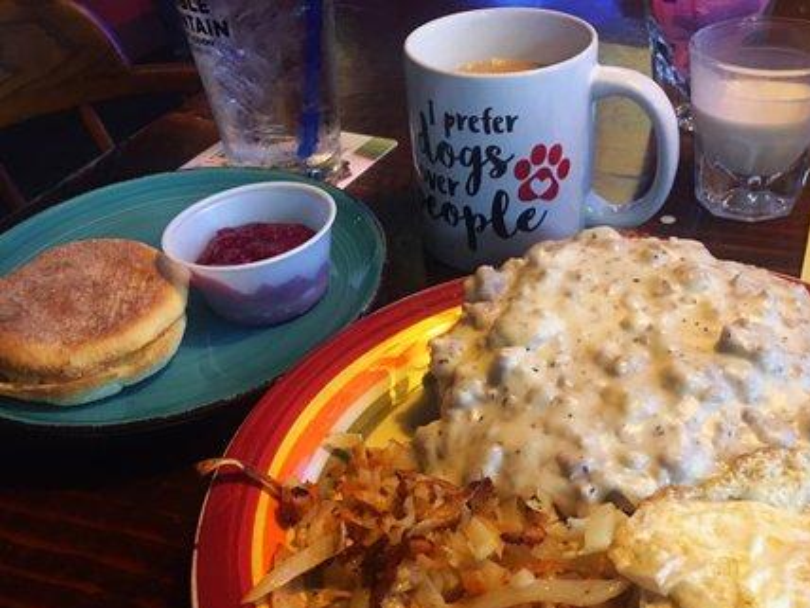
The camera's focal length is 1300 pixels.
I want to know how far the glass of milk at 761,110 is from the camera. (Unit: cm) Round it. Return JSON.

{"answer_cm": 59}

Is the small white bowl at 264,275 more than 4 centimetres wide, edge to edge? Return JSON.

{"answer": true}

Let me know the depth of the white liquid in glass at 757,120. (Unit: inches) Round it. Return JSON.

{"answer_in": 23}

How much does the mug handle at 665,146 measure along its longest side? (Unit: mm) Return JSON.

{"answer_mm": 64}

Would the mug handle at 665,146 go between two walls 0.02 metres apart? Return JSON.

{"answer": false}

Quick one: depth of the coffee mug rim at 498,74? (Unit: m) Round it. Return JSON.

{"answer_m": 0.52}

